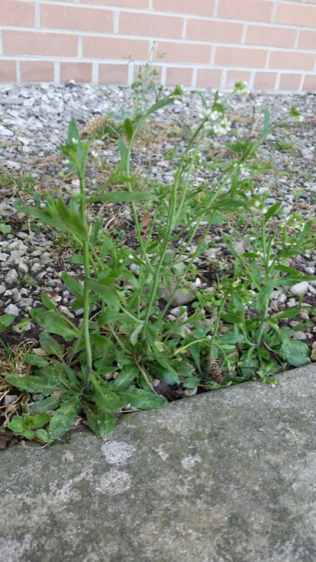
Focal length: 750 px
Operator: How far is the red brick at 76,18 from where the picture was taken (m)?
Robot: About 1.9 meters.
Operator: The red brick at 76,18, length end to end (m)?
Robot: It measures roughly 0.2 meters.
